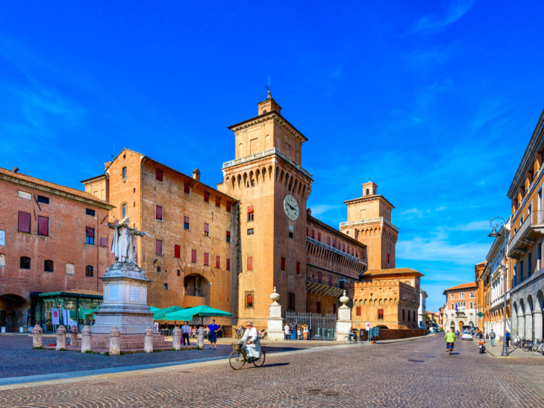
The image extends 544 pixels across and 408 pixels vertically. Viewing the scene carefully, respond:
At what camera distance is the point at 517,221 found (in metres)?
36.4

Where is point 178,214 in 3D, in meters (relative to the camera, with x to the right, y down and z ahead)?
(-9.04, 0.99, 43.16)

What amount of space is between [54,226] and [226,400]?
32.7 meters

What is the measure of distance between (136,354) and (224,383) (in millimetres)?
8056

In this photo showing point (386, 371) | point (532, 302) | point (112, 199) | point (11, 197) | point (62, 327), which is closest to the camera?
point (386, 371)

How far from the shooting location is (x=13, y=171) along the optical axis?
37713 mm

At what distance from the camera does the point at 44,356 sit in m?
16.5

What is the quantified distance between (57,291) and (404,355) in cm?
2779

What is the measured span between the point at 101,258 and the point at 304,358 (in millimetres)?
27489

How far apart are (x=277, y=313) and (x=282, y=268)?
1590 cm

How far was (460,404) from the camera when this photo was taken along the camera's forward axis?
30.4ft

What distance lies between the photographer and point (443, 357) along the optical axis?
2235 centimetres

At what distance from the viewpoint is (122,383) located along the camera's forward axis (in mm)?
11028

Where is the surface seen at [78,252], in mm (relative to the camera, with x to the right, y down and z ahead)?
(-16702, 4207, 38323)

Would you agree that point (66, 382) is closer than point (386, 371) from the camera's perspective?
Yes

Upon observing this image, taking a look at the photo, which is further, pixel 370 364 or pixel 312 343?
pixel 312 343

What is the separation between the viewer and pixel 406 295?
231 feet

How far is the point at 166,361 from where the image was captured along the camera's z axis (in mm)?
16254

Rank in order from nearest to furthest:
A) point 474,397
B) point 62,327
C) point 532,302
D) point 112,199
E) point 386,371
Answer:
1. point 474,397
2. point 386,371
3. point 62,327
4. point 532,302
5. point 112,199

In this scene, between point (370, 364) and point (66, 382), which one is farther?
point (370, 364)

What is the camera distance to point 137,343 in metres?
19.1

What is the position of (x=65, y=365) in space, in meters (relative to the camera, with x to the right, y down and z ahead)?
(-6.59, 5.14, 14.17)

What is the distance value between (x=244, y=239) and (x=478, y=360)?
31.8 m
